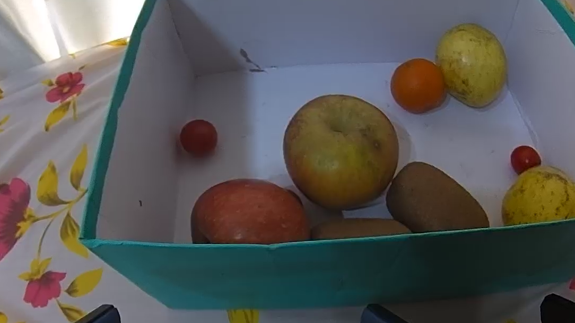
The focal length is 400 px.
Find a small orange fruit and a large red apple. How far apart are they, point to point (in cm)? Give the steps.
Small orange fruit: pixel (418, 90), depth: about 25.3 cm
Large red apple: pixel (242, 210), depth: about 20.0 cm
Offset across the image: about 15.3 cm
Depth offset = 25.3 - 20.0 = 5.3 cm
Total distance = sqrt(offset across the image^2 + depth offset^2) = sqrt(15.3^2 + 5.3^2) = 16.2 cm
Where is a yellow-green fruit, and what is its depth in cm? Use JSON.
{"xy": [469, 57], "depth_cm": 23.5}
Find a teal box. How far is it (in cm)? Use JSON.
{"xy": [233, 42], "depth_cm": 29.9}
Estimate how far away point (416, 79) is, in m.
0.251
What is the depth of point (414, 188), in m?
0.215
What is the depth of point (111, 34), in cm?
36.8
